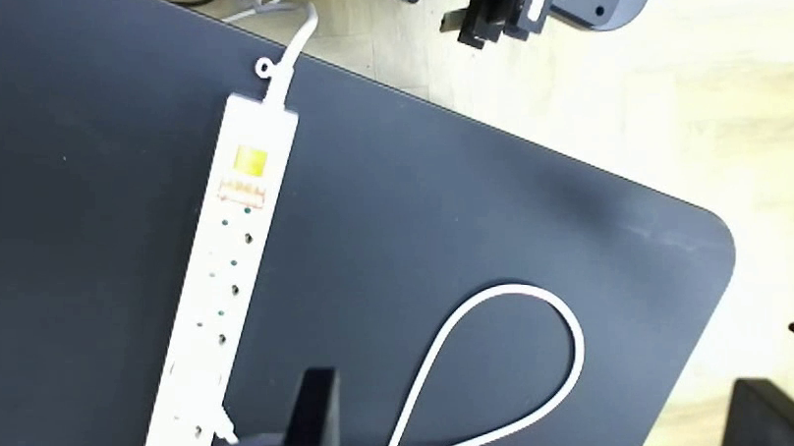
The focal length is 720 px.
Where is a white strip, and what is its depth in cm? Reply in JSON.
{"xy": [208, 286], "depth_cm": 55.0}
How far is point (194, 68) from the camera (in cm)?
51.5
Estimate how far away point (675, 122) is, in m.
1.39
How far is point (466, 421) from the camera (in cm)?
65.5
